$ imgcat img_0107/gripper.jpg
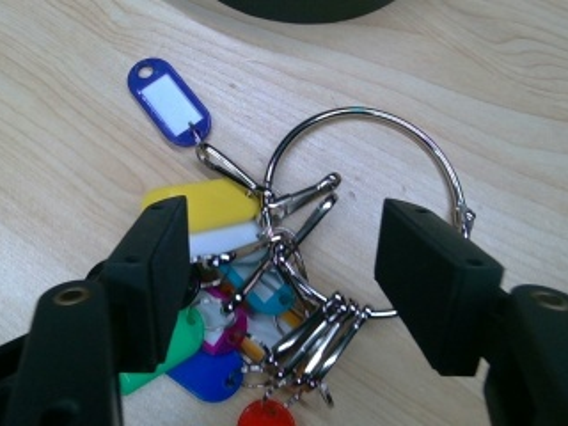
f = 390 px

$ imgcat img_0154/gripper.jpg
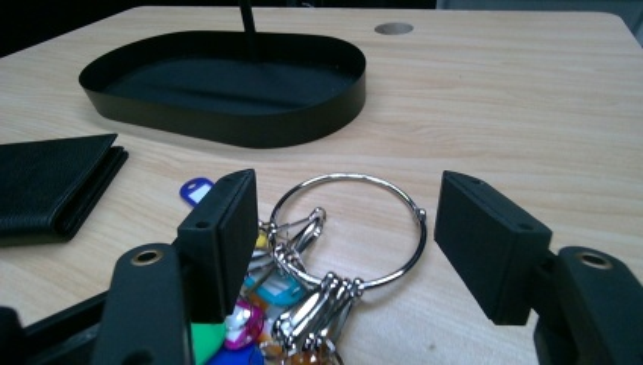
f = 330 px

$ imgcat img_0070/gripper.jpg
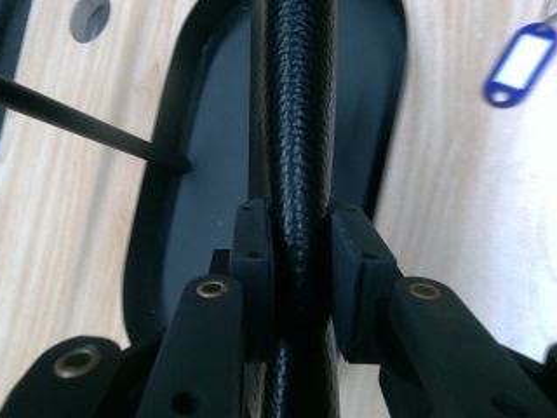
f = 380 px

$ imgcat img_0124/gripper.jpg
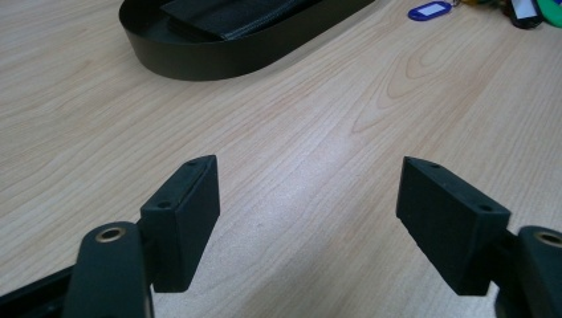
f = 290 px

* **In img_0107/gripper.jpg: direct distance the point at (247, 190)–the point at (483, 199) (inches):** 4.0
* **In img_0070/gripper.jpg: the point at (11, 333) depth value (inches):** 12.8
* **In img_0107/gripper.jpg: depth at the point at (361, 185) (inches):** 6.6
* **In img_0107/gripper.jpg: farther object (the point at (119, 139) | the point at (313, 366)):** point at (119, 139)
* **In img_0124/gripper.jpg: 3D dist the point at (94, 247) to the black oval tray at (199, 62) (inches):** 6.9
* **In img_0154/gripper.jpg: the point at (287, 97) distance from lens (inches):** 11.9
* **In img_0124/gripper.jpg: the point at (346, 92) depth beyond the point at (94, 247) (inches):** 5.8
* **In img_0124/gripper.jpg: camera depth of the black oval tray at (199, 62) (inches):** 8.3
